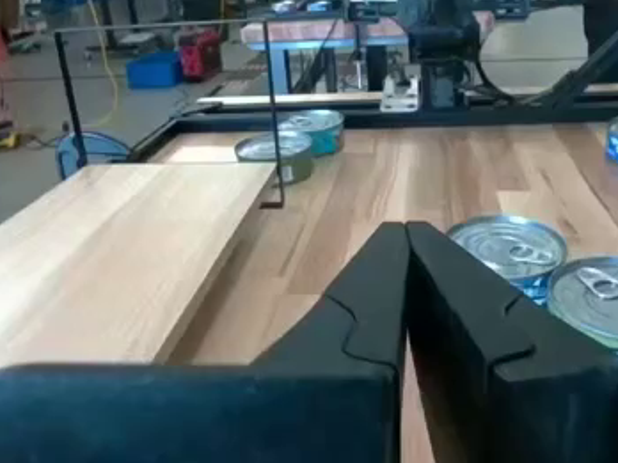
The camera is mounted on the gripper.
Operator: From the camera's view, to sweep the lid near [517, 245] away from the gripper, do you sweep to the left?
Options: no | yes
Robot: no
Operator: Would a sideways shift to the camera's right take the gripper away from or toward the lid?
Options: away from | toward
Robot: toward
